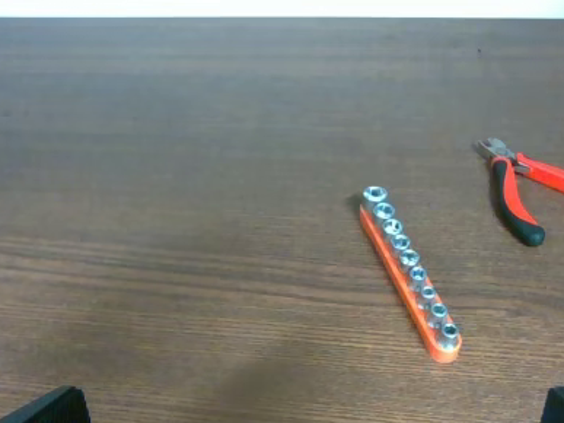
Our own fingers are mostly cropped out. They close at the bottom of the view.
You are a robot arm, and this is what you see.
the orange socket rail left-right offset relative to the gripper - 69 mm to the right
